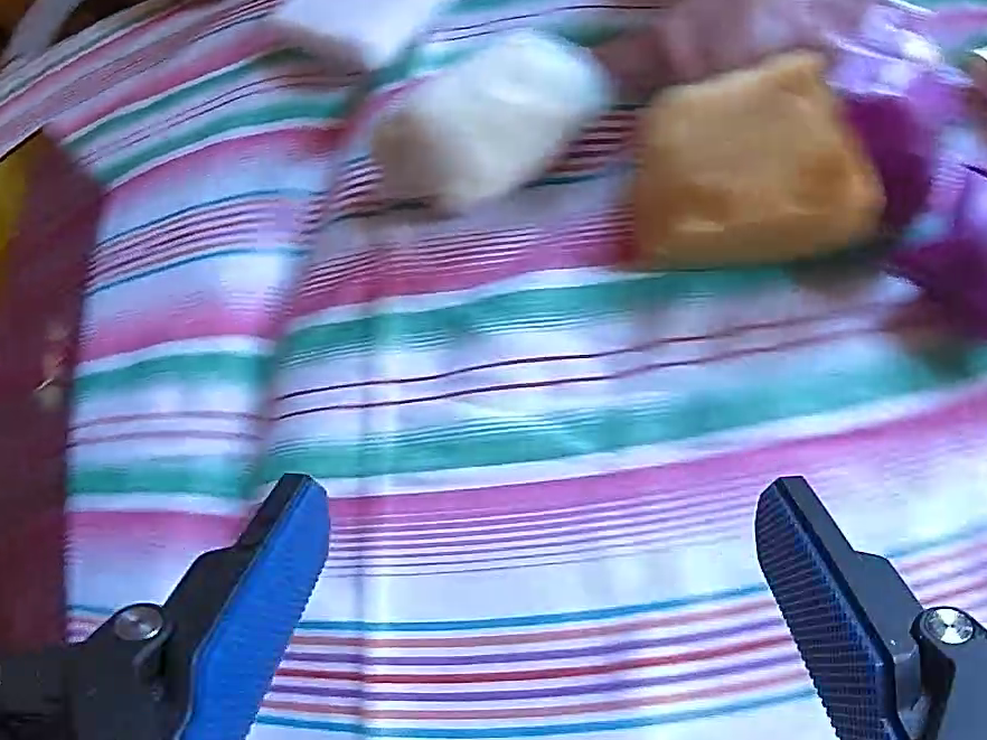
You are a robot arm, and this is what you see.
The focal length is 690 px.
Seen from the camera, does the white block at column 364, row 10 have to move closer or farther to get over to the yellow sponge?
closer
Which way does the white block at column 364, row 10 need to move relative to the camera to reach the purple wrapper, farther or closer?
closer
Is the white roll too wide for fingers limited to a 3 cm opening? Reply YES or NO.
YES
